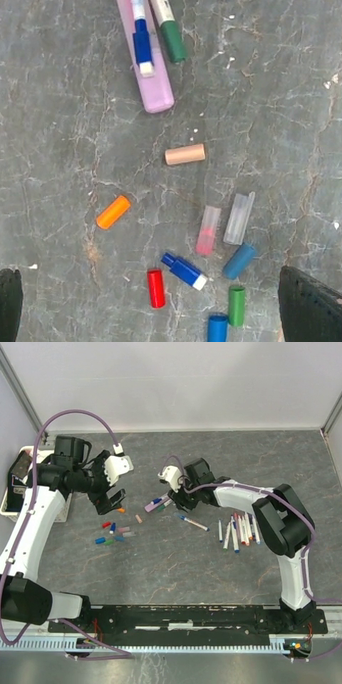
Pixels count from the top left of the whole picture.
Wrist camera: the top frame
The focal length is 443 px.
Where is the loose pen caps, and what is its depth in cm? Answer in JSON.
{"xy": [239, 261], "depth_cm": 34.9}
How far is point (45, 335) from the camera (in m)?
0.400
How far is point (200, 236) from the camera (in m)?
0.350
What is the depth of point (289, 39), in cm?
33.1
